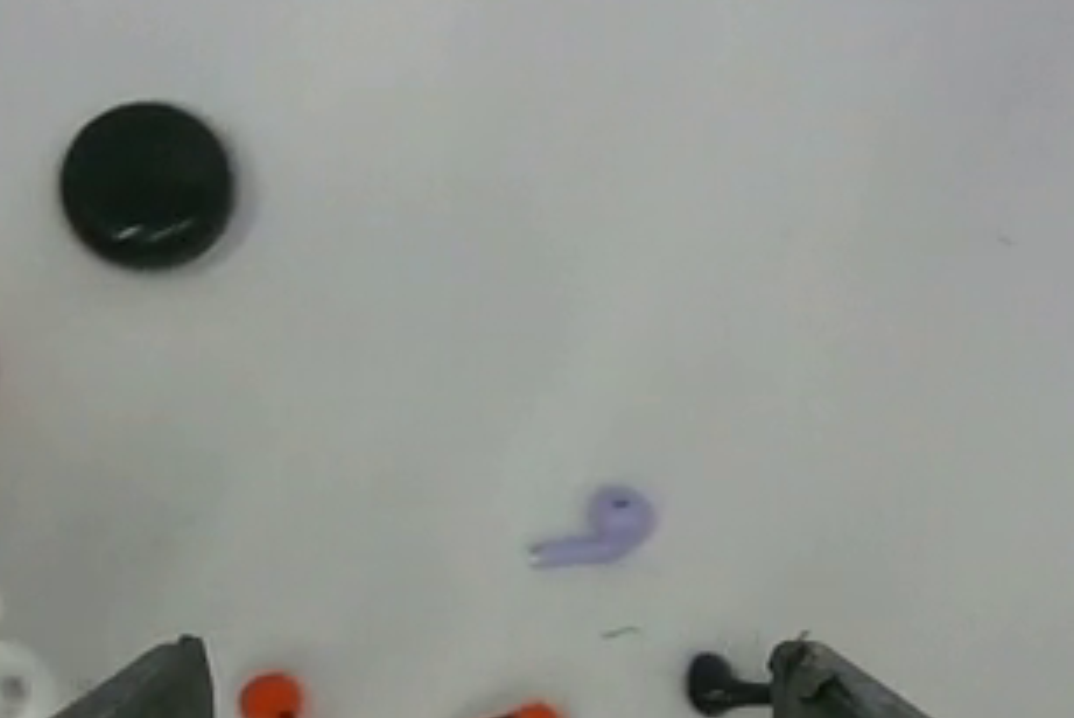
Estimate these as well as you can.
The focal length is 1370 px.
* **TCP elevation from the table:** 199 mm
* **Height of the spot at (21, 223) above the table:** 0 mm
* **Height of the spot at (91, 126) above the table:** 17 mm
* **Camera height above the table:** 348 mm
